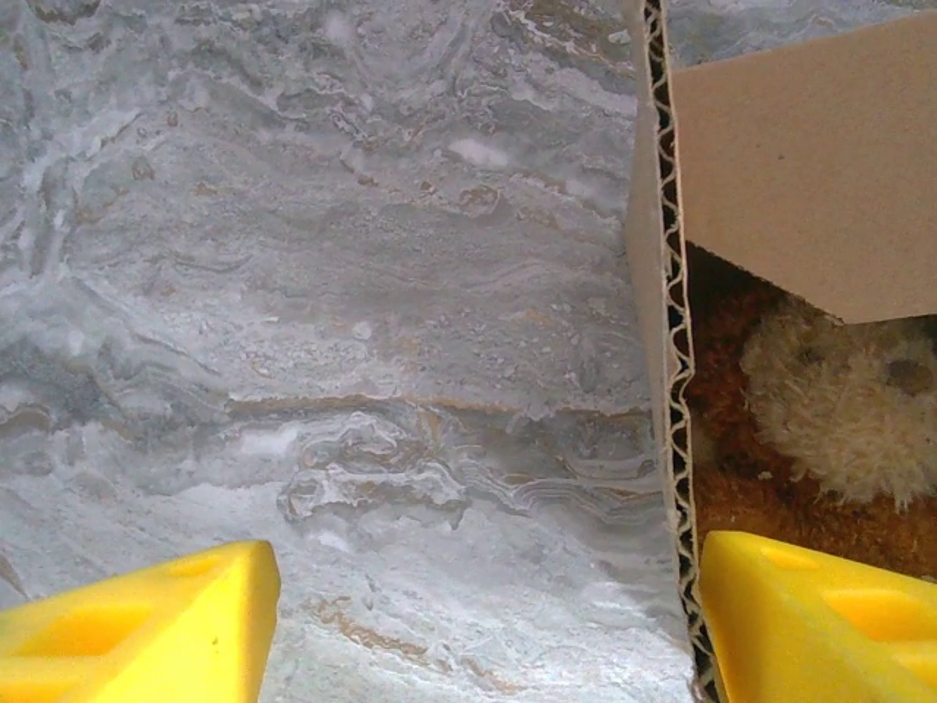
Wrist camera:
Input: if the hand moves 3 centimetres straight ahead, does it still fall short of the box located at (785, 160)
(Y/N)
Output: Y.
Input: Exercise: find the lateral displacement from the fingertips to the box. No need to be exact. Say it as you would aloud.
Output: Right by seven centimetres.
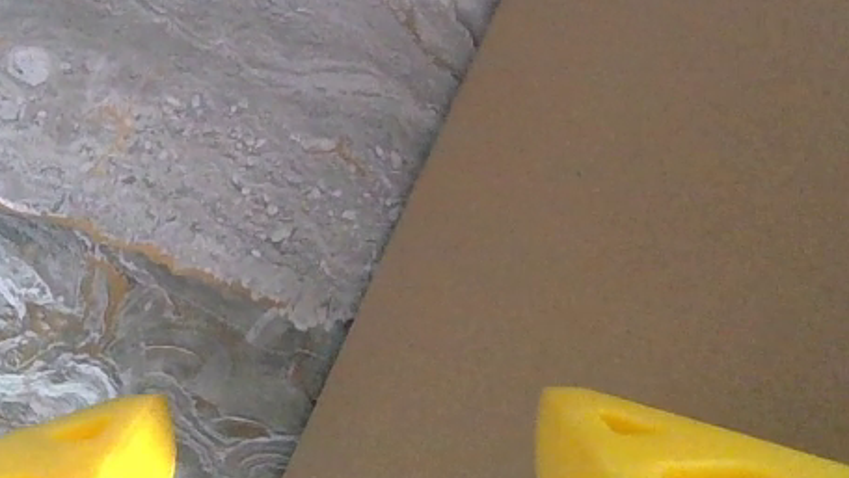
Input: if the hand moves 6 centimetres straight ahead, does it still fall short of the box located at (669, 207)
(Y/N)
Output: N.
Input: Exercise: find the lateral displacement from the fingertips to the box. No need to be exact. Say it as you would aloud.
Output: Right by five centimetres.
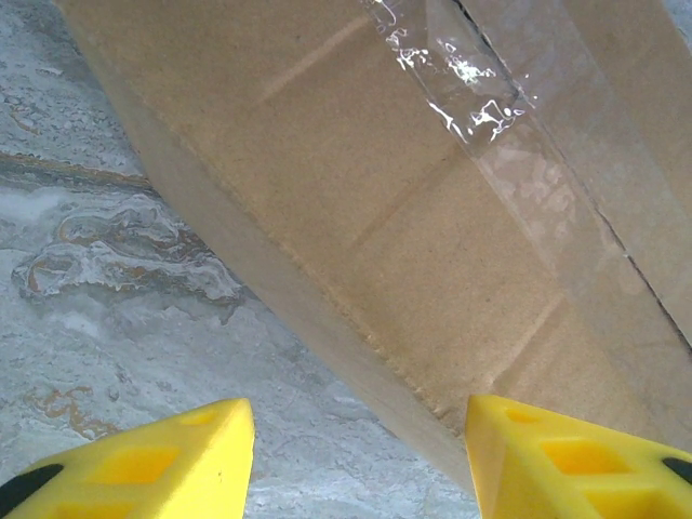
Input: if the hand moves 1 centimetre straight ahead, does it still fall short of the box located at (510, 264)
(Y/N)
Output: Y.
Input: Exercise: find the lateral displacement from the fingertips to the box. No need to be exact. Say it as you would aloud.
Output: Right by four centimetres.
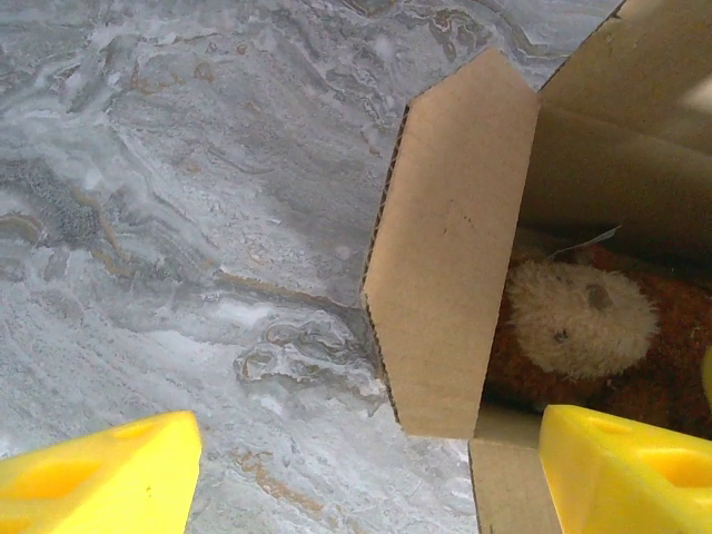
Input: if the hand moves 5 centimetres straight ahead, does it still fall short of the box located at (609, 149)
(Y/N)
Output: Y.
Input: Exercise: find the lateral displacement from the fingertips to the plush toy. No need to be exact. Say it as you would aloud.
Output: Right by thirteen centimetres.
